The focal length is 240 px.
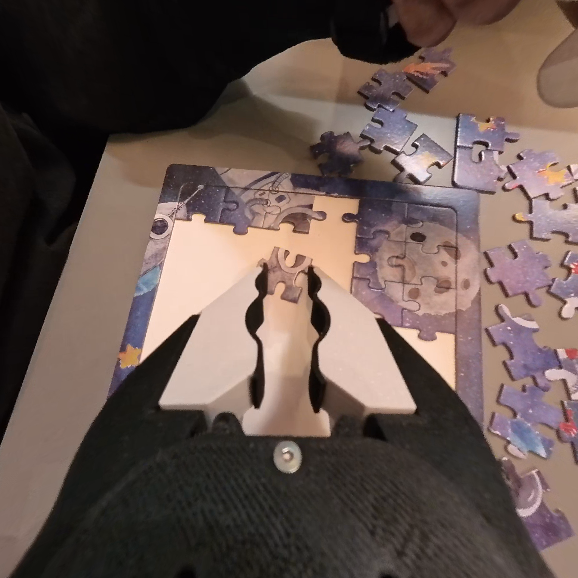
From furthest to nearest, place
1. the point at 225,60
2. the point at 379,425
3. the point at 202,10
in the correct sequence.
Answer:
the point at 225,60, the point at 202,10, the point at 379,425

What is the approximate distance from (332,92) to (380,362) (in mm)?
204

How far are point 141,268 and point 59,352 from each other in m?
0.072

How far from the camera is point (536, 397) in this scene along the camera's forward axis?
13.4 cm

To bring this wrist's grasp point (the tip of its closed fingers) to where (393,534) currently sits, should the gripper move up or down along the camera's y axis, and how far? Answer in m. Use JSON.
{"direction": "down", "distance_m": 0.055}

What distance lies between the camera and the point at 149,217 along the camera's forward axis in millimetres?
171

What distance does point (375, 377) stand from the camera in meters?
0.070

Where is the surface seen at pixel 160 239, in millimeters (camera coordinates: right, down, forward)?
(-88, -34, 167)

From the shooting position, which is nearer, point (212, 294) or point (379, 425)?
point (379, 425)

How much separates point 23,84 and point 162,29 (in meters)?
0.119

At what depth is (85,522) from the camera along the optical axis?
0.138ft

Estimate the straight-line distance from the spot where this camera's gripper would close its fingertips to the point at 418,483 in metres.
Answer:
0.121

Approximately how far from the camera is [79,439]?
0.469ft

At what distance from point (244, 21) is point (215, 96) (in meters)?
0.061

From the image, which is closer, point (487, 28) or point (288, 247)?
point (288, 247)

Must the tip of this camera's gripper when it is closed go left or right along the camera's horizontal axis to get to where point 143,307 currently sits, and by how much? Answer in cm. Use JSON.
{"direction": "left", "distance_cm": 9.5}

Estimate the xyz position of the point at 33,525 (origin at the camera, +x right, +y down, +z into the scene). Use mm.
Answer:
(-142, 131, 135)

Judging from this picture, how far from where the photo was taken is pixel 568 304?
0.143 metres

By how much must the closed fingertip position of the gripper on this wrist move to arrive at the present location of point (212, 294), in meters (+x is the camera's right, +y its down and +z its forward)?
(-0.050, 0.018, 0.005)

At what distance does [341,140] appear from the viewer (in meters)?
0.175

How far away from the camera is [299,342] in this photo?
0.148 metres

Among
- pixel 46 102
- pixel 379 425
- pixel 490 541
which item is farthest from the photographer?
pixel 46 102

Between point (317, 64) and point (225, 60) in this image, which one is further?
point (317, 64)

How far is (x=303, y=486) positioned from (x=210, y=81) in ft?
0.704

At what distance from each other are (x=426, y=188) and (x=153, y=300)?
196mm

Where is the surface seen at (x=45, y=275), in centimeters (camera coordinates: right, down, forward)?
(-16.3, -0.9, 16.3)

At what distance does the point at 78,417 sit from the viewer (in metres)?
0.146
